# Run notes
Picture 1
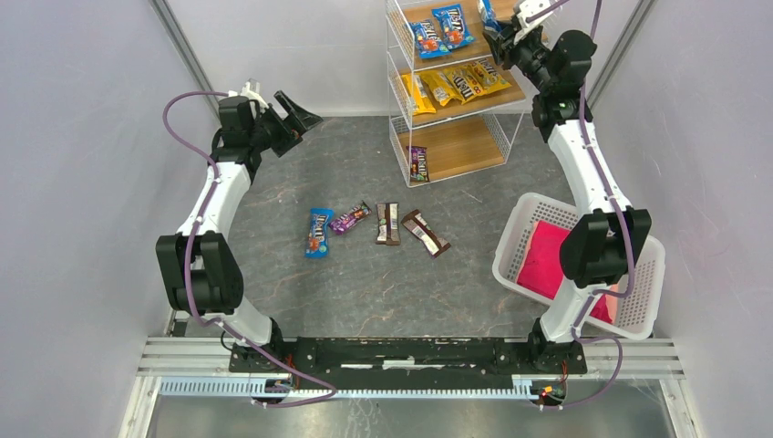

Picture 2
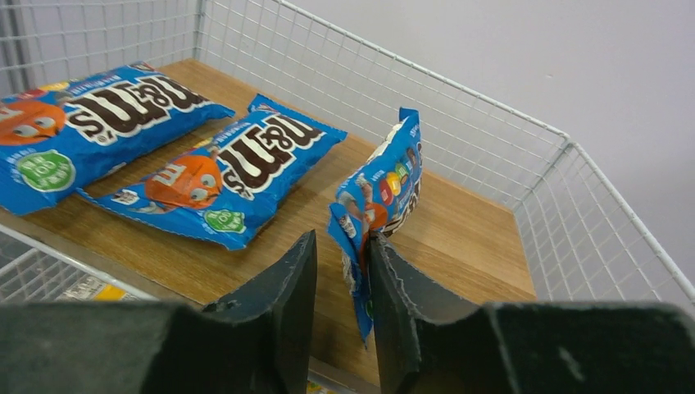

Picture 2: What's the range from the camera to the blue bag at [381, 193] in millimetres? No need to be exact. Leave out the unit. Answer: 134
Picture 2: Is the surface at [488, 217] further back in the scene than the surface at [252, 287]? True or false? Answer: true
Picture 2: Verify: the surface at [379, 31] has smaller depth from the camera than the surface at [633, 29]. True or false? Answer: false
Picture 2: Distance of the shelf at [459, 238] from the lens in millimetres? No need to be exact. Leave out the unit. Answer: 231
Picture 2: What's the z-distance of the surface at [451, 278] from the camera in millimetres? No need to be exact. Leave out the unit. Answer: 197
